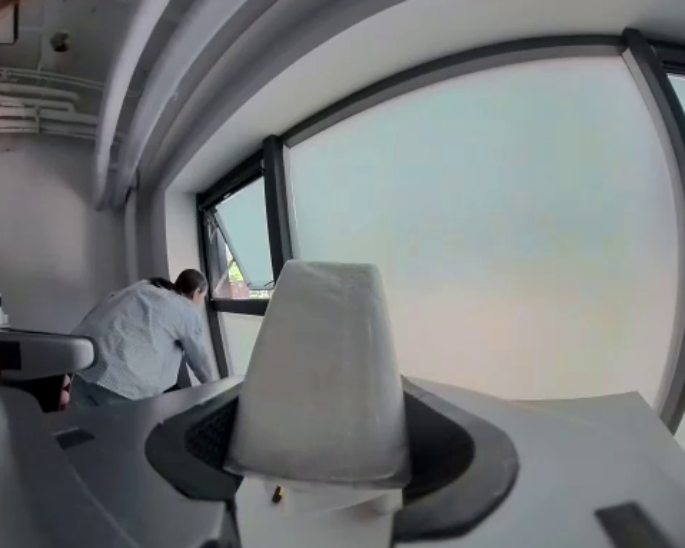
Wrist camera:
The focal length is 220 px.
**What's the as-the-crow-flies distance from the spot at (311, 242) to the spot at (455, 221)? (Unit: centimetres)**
About 62.9 cm.

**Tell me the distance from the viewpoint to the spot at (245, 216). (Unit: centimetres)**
The depth is 135.2 cm.

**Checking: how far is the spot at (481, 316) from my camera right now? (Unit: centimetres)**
Close to 66.2 cm.

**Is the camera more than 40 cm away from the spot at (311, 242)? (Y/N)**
Y

